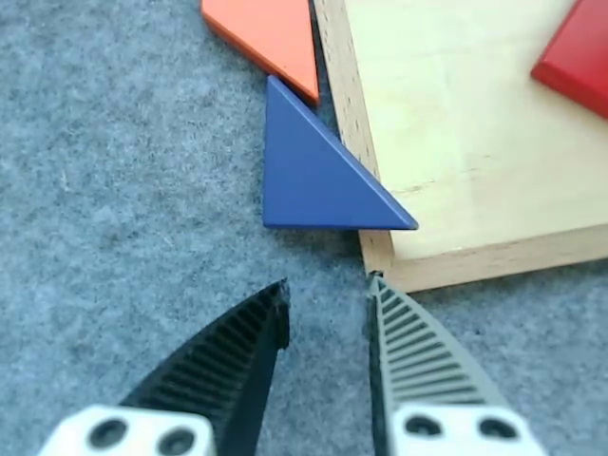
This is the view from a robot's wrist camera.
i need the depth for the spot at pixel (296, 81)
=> 13.2 cm
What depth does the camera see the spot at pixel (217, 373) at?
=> 9.2 cm
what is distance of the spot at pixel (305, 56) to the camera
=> 13.3 cm
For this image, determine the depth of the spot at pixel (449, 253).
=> 12.4 cm
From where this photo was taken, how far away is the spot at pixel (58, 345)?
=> 14.1 cm
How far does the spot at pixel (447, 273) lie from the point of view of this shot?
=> 12.4 cm
